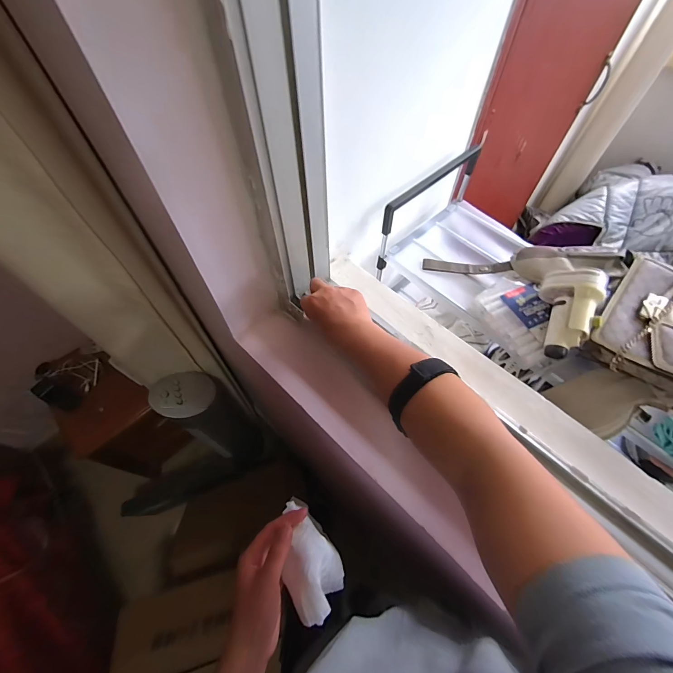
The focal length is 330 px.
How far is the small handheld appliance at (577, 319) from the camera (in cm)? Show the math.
Edge pixels: (562, 270), (562, 358)
Physical span: about 14.8 cm
Apparent span = 358 - 270 = 88 px
Depth = focal length * physical span / apparent span = 330 * 14.8 / 88 = 55.5 cm
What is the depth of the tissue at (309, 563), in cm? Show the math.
Edge pixels: (283, 511), (330, 612)
Physical span: about 13.9 cm
Apparent span = sqrt((330 - 283)^2 + (612 - 511)^2) = 111 px
Depth = focal length * physical span / apparent span = 330 * 13.9 / 111 = 41.3 cm
